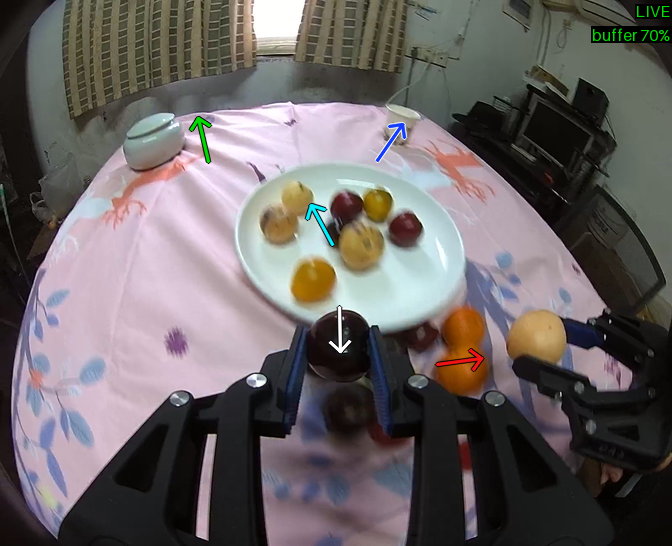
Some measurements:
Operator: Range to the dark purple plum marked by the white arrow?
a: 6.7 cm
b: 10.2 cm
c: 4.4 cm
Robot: b
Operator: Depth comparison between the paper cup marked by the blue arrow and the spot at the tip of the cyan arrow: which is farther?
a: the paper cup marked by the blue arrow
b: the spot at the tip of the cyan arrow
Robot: a
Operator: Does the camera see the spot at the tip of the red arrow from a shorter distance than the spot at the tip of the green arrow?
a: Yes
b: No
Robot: a
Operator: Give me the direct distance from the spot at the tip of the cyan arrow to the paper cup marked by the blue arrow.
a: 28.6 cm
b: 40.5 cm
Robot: a
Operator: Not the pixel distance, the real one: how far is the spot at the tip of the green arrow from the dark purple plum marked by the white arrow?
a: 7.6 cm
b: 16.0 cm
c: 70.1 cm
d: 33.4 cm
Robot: c
